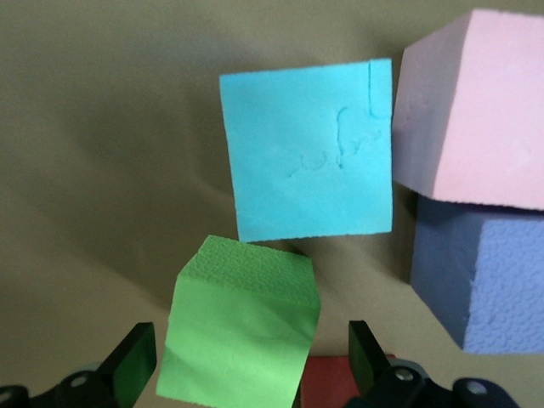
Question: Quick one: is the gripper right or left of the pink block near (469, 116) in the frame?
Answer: left

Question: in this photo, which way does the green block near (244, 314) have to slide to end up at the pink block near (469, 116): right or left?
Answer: right

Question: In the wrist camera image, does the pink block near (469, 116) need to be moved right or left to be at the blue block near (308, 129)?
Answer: left

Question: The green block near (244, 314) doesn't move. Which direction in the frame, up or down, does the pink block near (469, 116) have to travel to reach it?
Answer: down

